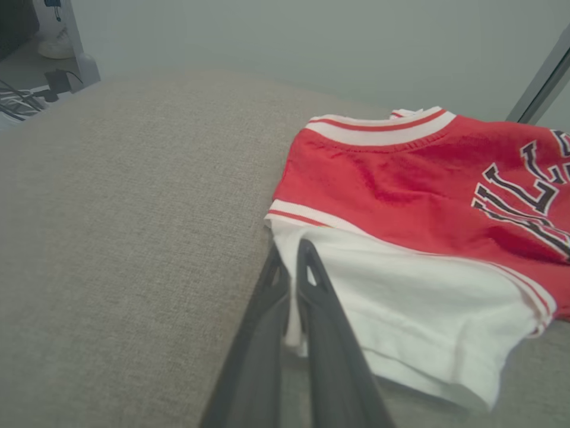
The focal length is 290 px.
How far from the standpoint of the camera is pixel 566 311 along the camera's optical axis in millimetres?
149

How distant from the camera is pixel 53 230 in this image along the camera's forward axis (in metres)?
0.169

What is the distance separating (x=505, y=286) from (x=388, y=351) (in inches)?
2.47

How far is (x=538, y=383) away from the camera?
5.21 inches

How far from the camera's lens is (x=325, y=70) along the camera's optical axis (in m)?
0.592

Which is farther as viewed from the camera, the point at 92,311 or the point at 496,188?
the point at 496,188

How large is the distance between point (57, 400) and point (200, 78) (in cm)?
34.3

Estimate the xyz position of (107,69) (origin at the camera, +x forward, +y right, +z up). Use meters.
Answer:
(0.688, -0.409, 0.332)

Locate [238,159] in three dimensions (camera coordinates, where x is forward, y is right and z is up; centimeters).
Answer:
(23.1, -3.6, 4.2)

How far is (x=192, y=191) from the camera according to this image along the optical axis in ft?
0.657

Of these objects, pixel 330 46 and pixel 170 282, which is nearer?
pixel 170 282

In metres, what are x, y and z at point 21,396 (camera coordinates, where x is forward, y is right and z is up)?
(0.111, -0.106, -0.073)

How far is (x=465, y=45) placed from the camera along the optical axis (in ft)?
1.698

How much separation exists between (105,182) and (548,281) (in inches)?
10.96

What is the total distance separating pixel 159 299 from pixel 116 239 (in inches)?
1.93

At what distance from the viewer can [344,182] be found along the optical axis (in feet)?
0.628

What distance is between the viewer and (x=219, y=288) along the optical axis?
15.2 cm

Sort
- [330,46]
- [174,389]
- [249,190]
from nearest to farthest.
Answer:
[174,389]
[249,190]
[330,46]

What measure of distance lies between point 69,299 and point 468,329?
0.616ft

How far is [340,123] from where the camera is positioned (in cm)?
20.7

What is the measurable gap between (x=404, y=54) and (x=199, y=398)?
0.627m

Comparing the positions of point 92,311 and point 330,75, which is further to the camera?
point 330,75

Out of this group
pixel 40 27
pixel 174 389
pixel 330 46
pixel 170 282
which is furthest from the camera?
pixel 40 27
